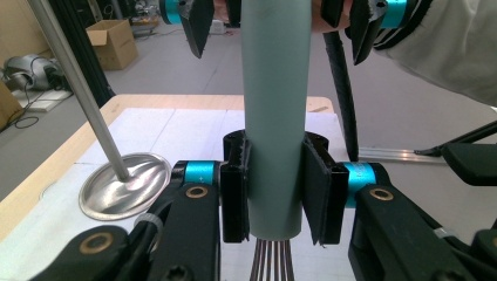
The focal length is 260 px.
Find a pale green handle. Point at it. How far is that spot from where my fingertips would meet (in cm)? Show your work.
Where the fingertips would meet: pixel (270, 157), depth ≈ 11.4 cm
Pale green handle: pixel (274, 19), depth ≈ 7.7 cm
Ahead = object depth − fingertip depth = 7.7 − 11.4 = -3.7 cm
Right of the fingertips ≈ -0.2 cm
Down from the fingertips ≈ -4.4 cm
Distance = √(ahead² + right² + down²) = √((-3.7)² + (-0.2)² + (-4.4)²) = 5.8 cm
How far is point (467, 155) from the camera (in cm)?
38.9
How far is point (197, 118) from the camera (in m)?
0.571
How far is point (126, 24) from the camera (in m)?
2.380
